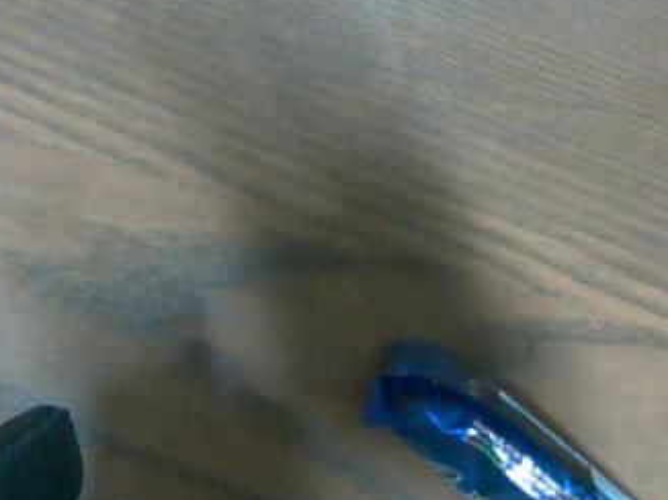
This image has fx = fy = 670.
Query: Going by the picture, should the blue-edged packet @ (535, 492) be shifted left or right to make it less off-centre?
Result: Left.
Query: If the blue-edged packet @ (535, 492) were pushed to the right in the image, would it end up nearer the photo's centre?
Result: No.
